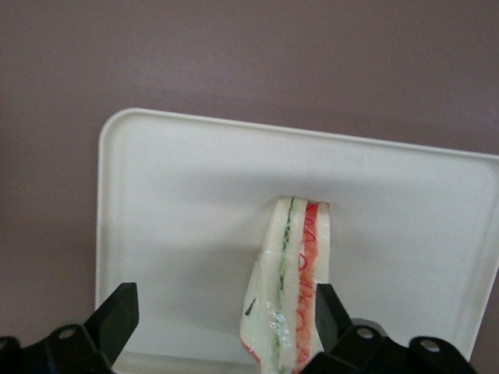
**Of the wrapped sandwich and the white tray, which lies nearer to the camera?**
The wrapped sandwich

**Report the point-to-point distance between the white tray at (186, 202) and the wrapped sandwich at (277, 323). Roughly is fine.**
About 131 millimeters

